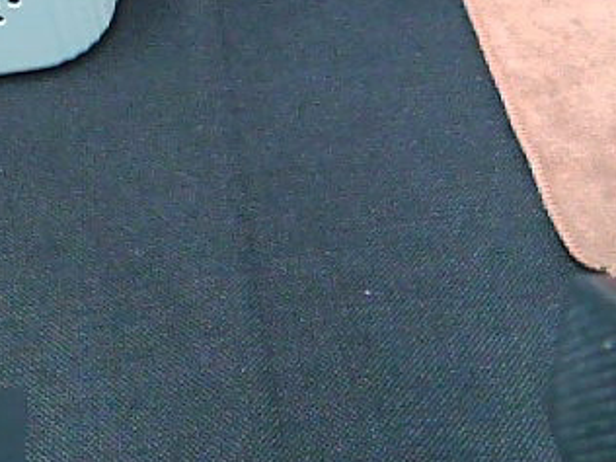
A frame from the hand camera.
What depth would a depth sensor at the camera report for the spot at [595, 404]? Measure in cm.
11.8 cm.
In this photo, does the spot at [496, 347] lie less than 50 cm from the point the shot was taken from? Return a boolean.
True
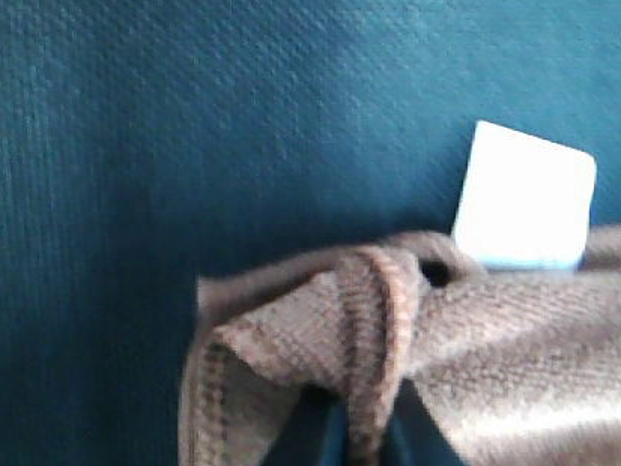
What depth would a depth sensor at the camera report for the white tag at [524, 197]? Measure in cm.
15.1 cm.
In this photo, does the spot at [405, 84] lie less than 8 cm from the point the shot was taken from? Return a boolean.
False
